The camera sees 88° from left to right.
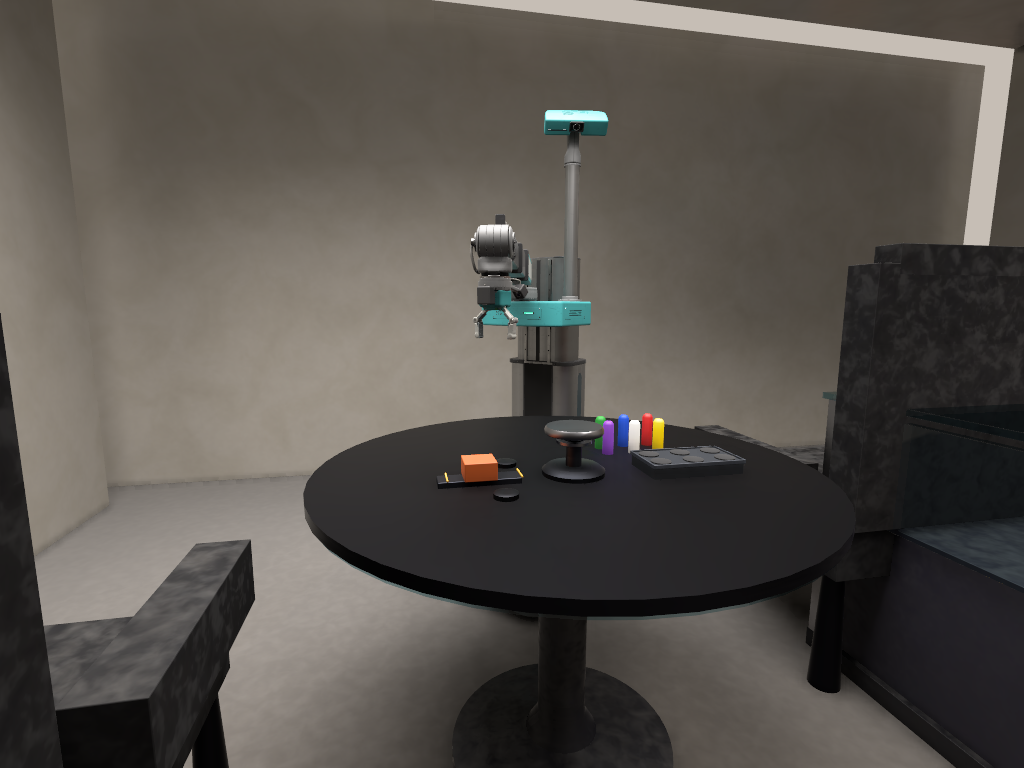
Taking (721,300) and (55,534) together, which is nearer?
(55,534)

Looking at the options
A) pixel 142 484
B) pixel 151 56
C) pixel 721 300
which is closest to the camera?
pixel 151 56

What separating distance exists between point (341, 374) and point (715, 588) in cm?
317.9

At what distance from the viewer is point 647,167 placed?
3.765m

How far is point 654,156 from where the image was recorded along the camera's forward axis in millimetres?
3764

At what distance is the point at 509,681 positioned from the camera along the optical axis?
1.551m

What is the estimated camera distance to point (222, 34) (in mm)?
3122

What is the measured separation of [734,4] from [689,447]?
333.8 centimetres

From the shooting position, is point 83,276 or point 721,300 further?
point 721,300

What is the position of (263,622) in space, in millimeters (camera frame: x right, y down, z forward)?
(-904, 867, 1918)

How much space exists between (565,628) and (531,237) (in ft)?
9.489

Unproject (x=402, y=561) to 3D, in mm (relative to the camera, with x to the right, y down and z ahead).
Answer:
(-163, 265, 787)

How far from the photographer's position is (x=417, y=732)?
1424 millimetres

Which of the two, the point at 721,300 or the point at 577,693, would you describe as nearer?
the point at 577,693

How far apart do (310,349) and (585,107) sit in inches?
97.69

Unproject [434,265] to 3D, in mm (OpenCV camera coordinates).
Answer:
(-523, -800, 3560)

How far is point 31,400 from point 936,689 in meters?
3.557

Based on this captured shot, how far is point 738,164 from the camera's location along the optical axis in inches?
153.67

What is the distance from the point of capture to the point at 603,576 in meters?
0.744

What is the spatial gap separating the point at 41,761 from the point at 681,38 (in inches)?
178.21

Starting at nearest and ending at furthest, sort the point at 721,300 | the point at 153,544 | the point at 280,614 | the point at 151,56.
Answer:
the point at 280,614
the point at 153,544
the point at 151,56
the point at 721,300

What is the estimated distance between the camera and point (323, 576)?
2245 mm

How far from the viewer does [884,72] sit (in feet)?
13.253
